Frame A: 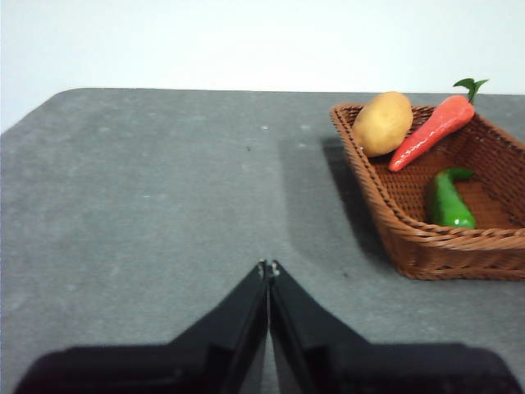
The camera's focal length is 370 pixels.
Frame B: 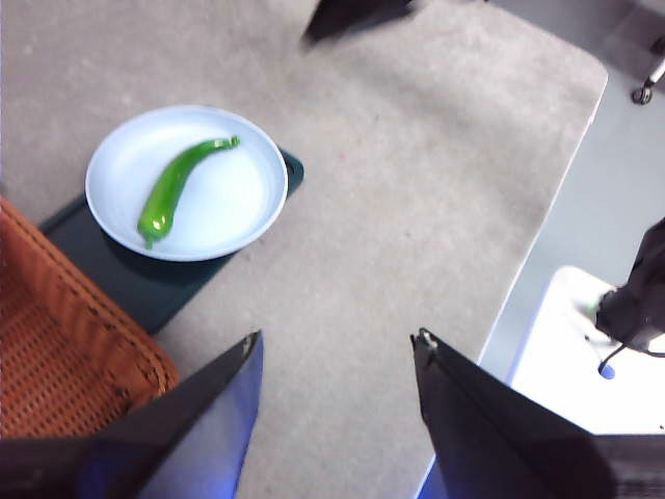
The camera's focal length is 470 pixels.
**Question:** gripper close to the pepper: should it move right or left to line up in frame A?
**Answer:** Right

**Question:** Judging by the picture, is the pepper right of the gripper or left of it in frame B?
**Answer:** Left

